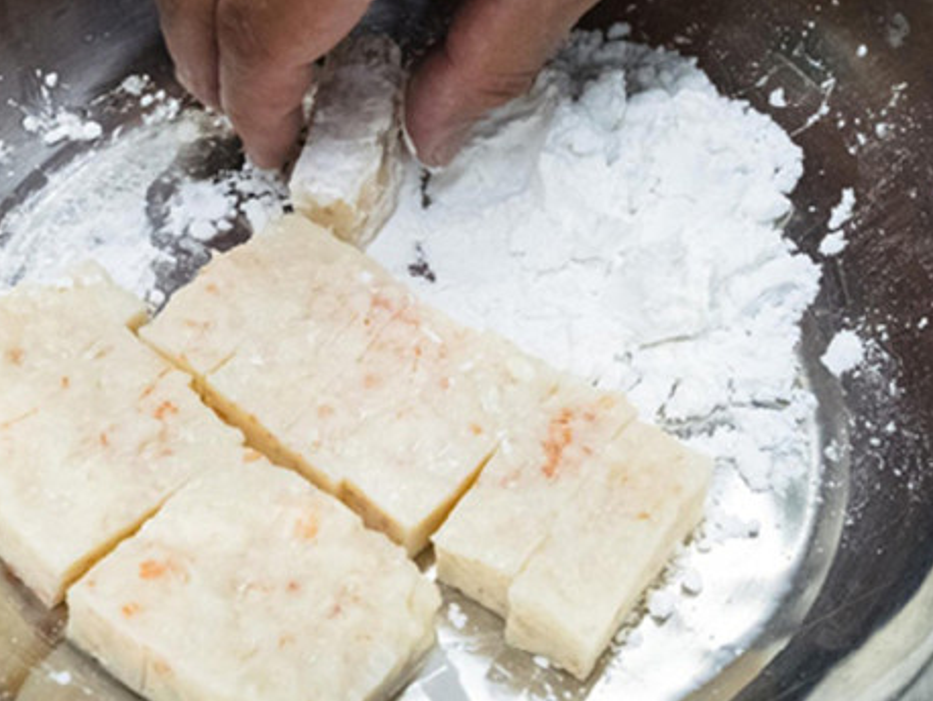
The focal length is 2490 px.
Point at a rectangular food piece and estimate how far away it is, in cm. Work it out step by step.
Position in the image: (353, 378)
Edge pixels: (198, 280), (479, 467)
Size in pixels = √((479 − 198)² + (467 − 280)²) = 338 px
Physical size ≈ 7.8 cm
Depth = focal length × physical size ÷ size in pixels = 2490 × 7.8 ÷ 338 = 57.5 cm
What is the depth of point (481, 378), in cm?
57.6
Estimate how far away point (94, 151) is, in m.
0.62
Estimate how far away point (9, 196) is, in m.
0.61
